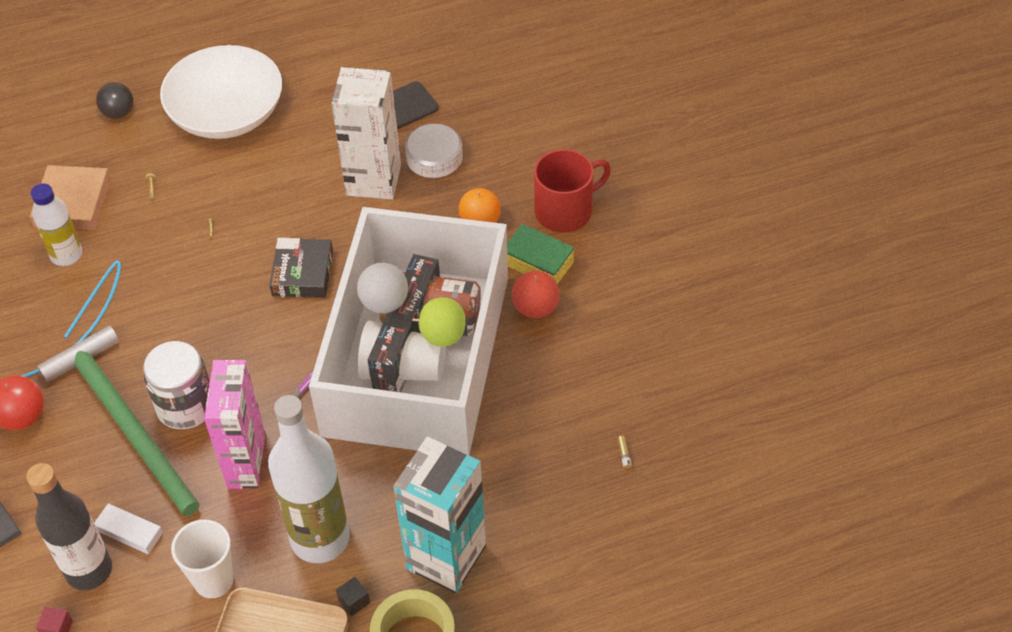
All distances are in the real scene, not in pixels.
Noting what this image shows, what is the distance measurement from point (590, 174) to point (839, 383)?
1.515ft

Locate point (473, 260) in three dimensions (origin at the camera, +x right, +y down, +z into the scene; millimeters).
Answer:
(-45, -78, 2168)

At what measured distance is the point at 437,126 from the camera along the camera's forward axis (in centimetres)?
233.4

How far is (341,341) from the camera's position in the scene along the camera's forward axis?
2.064m

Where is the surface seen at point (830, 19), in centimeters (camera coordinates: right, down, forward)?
(52.4, -47.9, 250.3)

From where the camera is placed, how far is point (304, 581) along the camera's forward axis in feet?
6.319

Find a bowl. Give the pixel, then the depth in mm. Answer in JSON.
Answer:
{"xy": [221, 91], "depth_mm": 2429}

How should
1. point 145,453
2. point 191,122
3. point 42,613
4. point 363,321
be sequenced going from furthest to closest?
1. point 191,122
2. point 363,321
3. point 145,453
4. point 42,613

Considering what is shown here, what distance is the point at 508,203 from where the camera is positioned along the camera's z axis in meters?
2.286

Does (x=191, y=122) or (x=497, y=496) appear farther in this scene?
(x=191, y=122)

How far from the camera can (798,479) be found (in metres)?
1.998

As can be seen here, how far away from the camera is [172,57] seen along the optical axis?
2483 millimetres

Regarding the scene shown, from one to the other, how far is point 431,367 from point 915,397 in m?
0.647

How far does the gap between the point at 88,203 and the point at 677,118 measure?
2.928 ft

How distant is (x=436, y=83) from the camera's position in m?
2.436

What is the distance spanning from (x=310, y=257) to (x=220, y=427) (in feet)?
1.270

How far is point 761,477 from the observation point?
2.001 metres

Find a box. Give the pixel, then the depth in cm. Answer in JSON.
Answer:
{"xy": [235, 423], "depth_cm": 188.1}

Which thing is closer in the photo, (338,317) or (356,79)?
(338,317)
